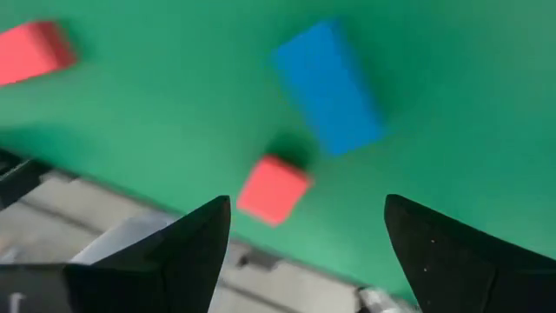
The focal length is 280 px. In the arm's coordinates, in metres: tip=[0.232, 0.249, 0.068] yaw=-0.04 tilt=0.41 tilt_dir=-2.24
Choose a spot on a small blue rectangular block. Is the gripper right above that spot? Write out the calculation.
Small blue rectangular block: pixel (328, 87)
Spot straight below the gripper: (323, 131)
Offset right in the picture ~ 0.000 m
Offset up in the picture ~ 0.024 m
Picture right, in the arm's axes = (cos(yaw), sin(yaw)) = (cos(-0.04), sin(-0.04)) = (0.999, -0.040)
Picture up, in the arm's axes = (-sin(yaw), cos(yaw)) = (0.040, 0.999)
Move = offset right * picture right + offset up * picture up = 0.000 * (0.999, -0.040) + 0.024 * (0.040, 0.999) = (0.001, 0.024) m
Goal = tip + move = (0.232, 0.249) + (0.001, 0.024) = (0.233, 0.273) m
Length of the move = sqrt(0.001**2 + 0.024**2) = 0.024 m
Lined up (within 0.02 m)? 0.024 >= 0.02, so no
